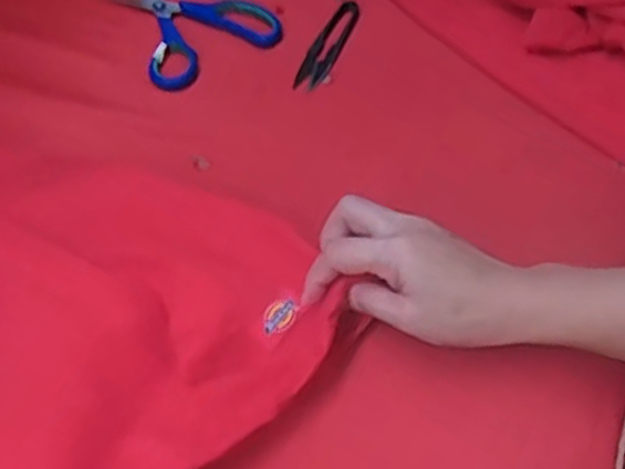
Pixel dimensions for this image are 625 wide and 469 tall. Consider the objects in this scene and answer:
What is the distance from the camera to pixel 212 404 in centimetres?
44.0

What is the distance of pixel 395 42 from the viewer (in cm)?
63.6

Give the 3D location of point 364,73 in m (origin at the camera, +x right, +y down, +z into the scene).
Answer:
(0.041, -0.126, 0.616)

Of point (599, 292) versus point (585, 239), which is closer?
point (599, 292)

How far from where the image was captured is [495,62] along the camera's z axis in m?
0.606

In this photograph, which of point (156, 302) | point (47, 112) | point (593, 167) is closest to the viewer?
point (156, 302)

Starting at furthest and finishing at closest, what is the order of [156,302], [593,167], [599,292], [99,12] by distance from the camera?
1. [99,12]
2. [593,167]
3. [156,302]
4. [599,292]

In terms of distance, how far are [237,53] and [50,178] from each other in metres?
0.183

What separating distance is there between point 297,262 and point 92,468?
0.167 m

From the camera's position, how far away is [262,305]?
48.6cm

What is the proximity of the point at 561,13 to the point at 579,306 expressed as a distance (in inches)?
10.70

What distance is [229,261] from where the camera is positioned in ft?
1.628

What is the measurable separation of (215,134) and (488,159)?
0.200 meters

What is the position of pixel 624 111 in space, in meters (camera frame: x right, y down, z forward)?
(0.221, -0.088, 0.552)

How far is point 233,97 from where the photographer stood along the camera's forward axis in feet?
2.012

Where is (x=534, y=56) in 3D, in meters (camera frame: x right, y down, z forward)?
(0.171, -0.137, 0.600)

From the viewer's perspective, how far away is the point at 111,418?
1.435 feet

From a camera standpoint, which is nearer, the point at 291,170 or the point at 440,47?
the point at 291,170

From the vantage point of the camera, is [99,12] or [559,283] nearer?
[559,283]

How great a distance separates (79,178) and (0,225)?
0.062 meters

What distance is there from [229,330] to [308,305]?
4.9 cm

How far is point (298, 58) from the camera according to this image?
2.089 feet

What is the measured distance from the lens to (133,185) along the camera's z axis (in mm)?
545
